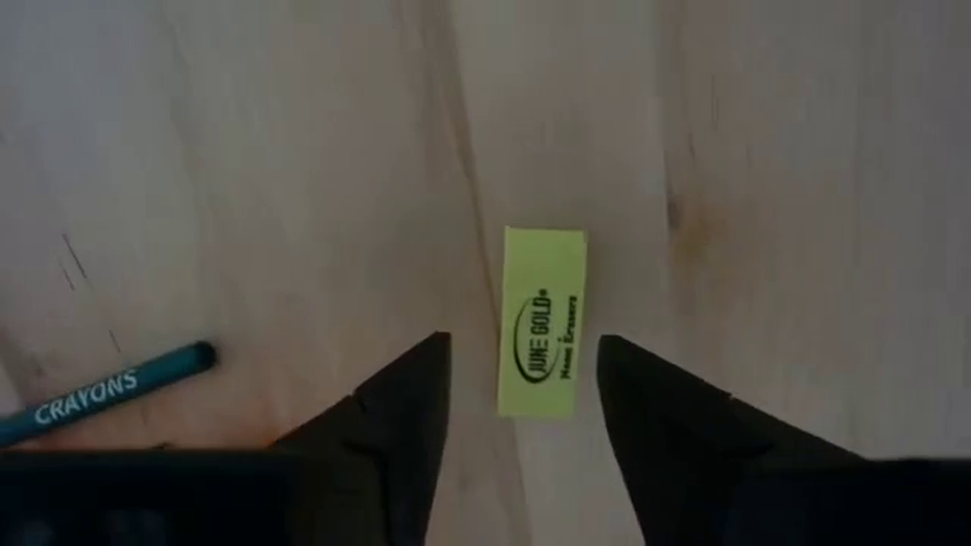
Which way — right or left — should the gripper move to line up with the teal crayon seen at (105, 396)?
left
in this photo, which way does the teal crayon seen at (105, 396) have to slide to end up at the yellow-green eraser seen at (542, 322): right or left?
right
